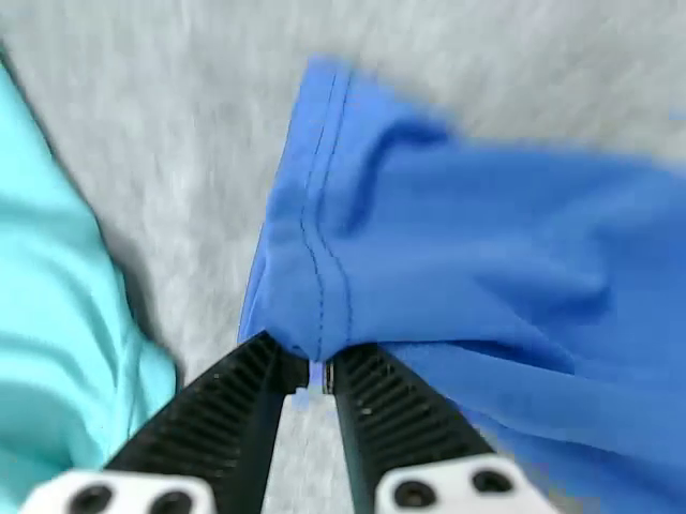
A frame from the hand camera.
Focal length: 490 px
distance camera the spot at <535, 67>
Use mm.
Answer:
194 millimetres
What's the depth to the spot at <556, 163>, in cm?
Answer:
18.5 centimetres
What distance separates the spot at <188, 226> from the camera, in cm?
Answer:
21.1 centimetres
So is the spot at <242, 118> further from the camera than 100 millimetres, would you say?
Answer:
Yes
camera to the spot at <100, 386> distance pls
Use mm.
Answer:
216 millimetres
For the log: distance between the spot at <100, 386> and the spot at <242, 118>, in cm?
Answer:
13.2 centimetres
